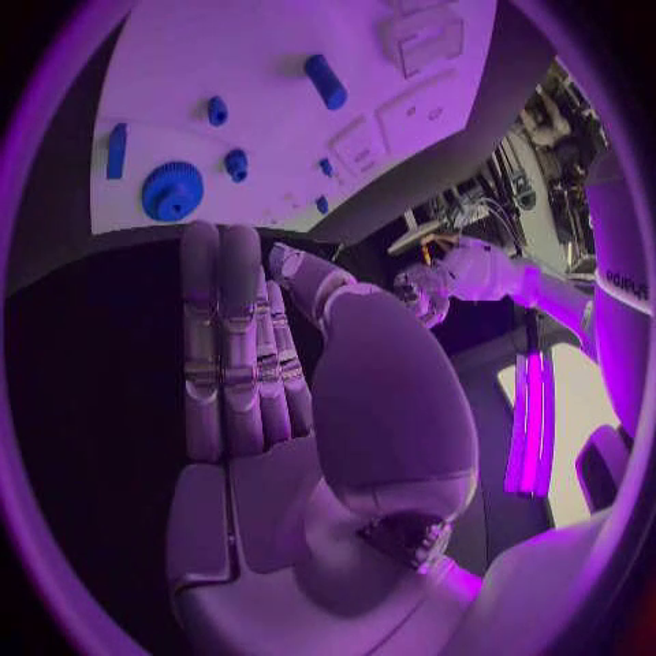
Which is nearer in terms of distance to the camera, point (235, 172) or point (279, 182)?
point (235, 172)

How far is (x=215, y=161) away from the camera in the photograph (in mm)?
125

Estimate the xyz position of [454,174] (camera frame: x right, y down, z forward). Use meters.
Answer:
(0.388, -0.363, 0.391)

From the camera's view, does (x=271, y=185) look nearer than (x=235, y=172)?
No

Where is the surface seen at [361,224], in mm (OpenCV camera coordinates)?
(123, -261, 545)

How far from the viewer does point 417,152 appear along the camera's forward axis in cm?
24.6

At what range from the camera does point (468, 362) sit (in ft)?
7.245

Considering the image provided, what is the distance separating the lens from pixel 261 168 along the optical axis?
166 millimetres

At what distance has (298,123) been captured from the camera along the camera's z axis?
0.428 ft

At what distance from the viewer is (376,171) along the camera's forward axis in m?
0.268

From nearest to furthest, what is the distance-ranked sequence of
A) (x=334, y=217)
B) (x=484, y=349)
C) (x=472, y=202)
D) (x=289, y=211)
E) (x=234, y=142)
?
(x=234, y=142) → (x=289, y=211) → (x=334, y=217) → (x=472, y=202) → (x=484, y=349)

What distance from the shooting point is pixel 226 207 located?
18.9 centimetres

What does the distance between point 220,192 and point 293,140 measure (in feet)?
0.292

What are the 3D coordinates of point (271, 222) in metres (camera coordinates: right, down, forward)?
(-0.086, -0.141, 0.282)

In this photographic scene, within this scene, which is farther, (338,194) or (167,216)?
(338,194)

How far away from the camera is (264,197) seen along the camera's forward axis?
0.216 m

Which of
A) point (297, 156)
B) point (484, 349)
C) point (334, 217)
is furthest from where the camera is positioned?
point (484, 349)

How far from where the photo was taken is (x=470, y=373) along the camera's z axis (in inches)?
82.88

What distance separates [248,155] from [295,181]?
0.089m

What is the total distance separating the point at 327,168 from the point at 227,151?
126mm

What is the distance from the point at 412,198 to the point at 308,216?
1.224ft

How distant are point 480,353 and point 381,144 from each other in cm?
302.1

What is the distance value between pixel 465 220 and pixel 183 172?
155.0cm
